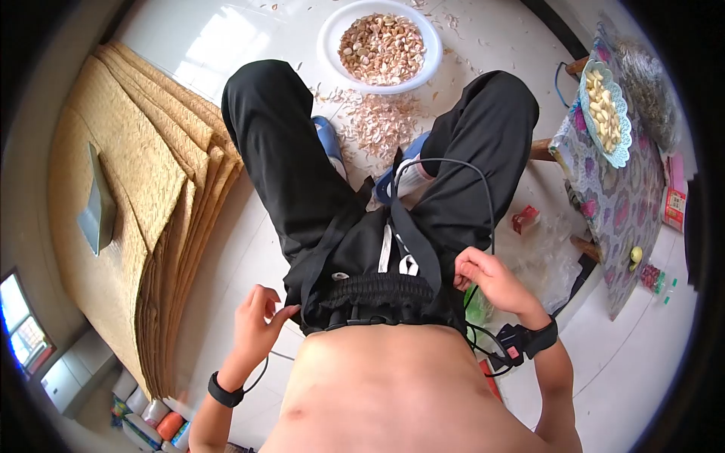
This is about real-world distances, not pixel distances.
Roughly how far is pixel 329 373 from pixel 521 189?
790 millimetres

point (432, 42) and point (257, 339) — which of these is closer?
point (257, 339)

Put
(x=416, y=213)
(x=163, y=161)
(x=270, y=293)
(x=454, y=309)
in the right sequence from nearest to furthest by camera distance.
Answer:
(x=454, y=309) < (x=270, y=293) < (x=416, y=213) < (x=163, y=161)

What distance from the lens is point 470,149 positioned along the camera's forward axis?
1.013 feet

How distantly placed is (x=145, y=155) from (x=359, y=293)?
0.92 m

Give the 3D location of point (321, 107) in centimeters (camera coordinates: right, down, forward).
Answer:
(-8.4, -37.5, 61.8)

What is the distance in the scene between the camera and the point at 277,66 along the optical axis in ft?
0.92

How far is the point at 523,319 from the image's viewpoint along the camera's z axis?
8.76 inches

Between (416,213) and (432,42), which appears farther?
(432,42)

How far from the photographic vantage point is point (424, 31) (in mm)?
449

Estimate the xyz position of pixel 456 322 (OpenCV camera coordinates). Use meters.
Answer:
(0.136, 0.114, 0.258)

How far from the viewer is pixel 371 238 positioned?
12.47 inches

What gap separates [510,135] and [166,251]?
3.460 ft

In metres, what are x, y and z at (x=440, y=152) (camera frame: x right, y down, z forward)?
(0.179, -0.159, 0.414)

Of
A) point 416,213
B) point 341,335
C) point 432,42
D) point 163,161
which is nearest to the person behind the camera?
point 341,335

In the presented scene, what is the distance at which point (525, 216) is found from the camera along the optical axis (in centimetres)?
62.1

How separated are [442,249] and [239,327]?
294 mm

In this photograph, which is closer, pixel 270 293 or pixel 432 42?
pixel 270 293

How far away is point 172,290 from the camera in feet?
2.48

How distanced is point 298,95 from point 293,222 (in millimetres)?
202

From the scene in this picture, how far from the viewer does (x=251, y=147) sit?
0.988 ft

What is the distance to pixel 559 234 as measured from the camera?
2.073ft

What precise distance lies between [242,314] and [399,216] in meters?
0.25
